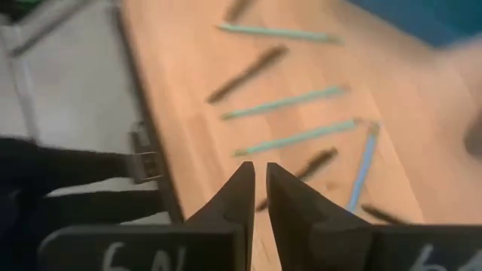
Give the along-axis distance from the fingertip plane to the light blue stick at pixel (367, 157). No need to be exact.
around 188 millimetres
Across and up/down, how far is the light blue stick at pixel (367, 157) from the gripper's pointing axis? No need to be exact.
154 millimetres right, 83 millimetres down
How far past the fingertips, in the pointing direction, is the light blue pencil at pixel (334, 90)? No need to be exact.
around 232 millimetres
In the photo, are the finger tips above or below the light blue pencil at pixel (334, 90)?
below
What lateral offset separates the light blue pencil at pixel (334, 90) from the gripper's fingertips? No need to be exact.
116 millimetres right
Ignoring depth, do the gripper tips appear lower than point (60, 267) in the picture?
no
